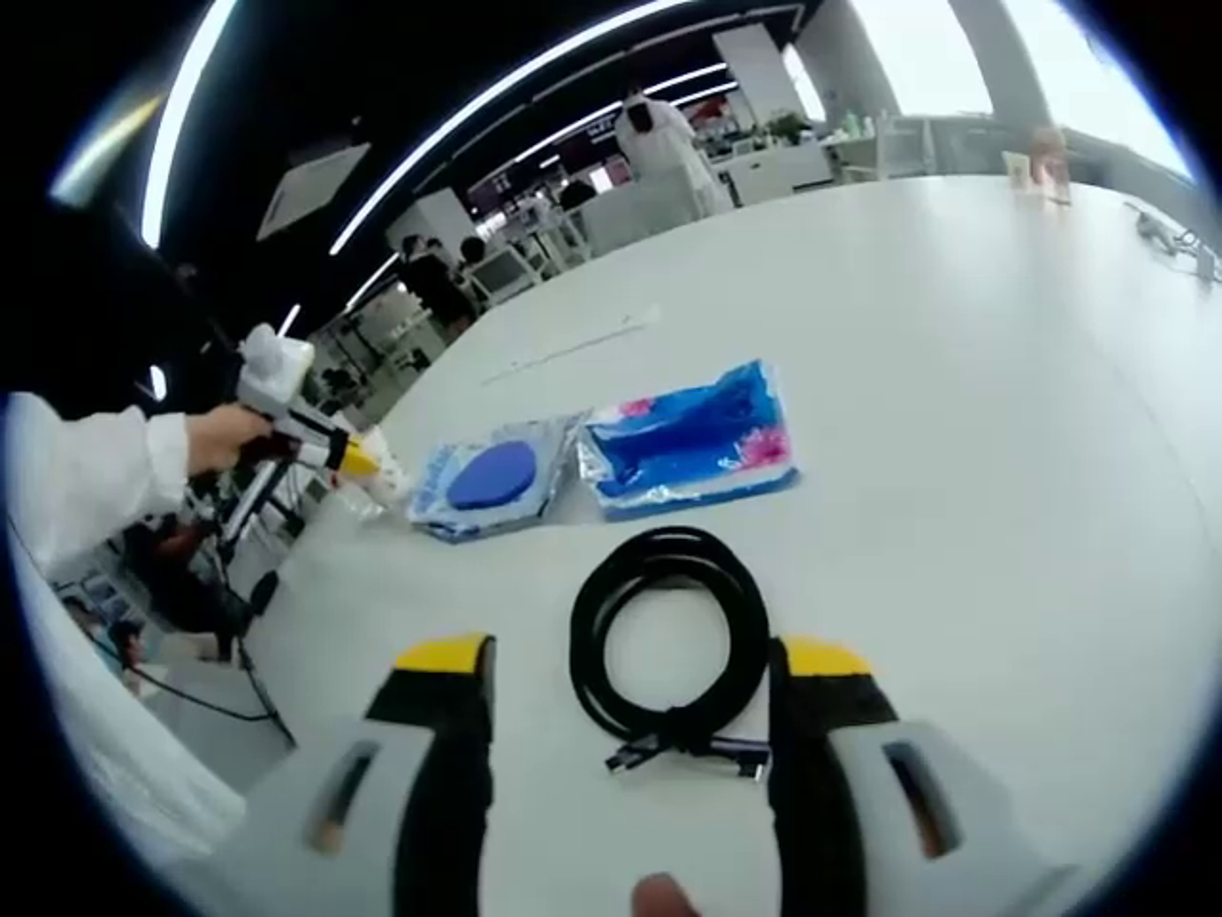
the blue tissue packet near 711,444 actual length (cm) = 14
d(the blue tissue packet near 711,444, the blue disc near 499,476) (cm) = 19
